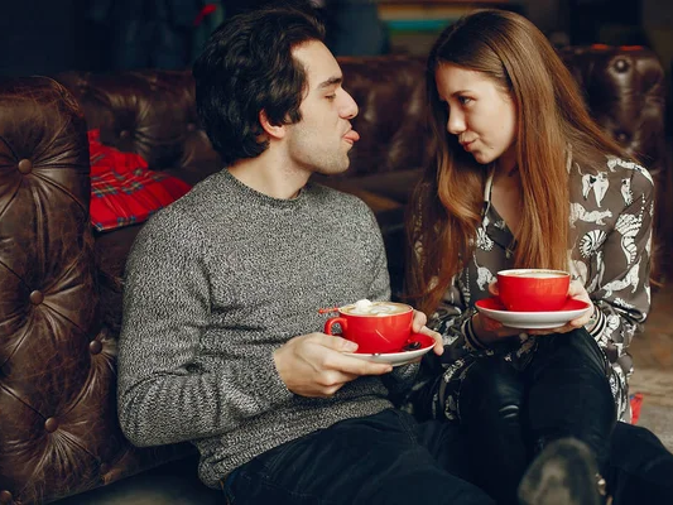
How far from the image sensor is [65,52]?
486cm

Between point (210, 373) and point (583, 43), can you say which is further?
point (583, 43)

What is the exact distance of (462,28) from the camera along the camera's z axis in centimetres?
202

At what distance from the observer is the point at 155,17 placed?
14.4 feet

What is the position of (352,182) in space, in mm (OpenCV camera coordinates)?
(60, -256, 3299)

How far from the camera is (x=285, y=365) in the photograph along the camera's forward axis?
5.29 feet

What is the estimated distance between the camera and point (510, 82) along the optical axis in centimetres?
199

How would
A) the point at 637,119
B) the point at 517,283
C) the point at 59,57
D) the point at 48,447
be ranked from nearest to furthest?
the point at 517,283
the point at 48,447
the point at 637,119
the point at 59,57

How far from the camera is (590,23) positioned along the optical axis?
8.13m

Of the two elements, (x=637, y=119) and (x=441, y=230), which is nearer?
(x=441, y=230)

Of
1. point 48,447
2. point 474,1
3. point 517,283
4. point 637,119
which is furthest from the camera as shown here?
point 474,1

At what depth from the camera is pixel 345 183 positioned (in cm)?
324

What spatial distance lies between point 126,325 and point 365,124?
6.66 ft

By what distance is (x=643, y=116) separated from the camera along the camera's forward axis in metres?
3.55

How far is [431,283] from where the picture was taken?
2133 millimetres

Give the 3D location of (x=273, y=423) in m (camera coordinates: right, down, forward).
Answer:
(-0.12, 0.33, 1.76)

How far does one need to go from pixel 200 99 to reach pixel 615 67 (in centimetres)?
210

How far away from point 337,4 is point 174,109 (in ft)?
6.78

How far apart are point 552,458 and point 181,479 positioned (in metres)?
1.28

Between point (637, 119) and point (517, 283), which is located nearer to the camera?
point (517, 283)

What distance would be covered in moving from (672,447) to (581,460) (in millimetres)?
1248

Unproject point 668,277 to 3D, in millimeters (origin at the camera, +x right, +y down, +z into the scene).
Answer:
(1559, 116, 4229)

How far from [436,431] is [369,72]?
6.72ft
